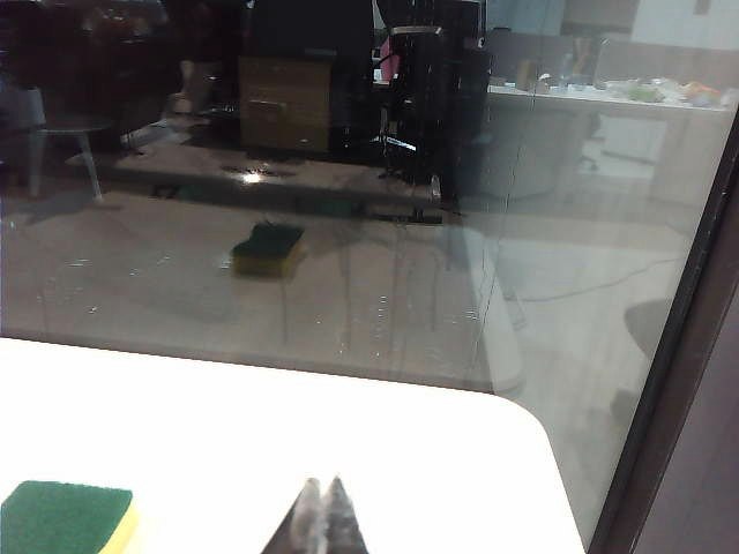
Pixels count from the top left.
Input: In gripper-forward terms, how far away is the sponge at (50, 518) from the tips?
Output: Approx. 4.4 inches.
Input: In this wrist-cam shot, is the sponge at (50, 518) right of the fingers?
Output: No.
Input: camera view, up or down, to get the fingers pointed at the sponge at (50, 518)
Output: Down.
